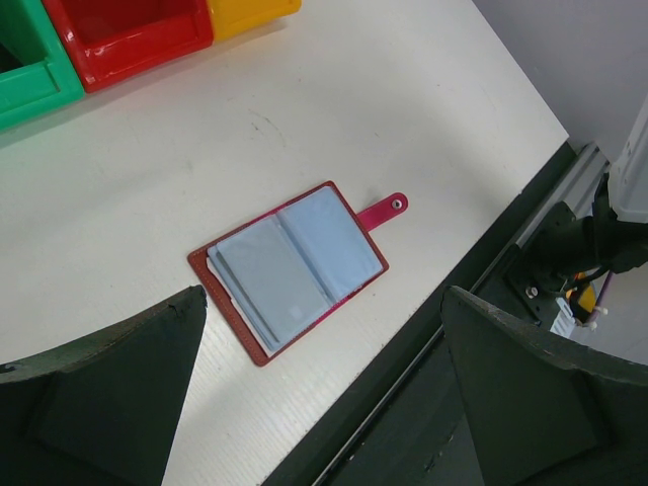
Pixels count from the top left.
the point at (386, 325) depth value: 368 millimeters
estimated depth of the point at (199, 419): 272 millimeters
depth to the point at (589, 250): 438 millimeters
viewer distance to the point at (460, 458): 356 millimeters
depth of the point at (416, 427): 346 millimeters
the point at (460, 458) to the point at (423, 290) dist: 156 millimeters
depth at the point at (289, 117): 389 millimeters
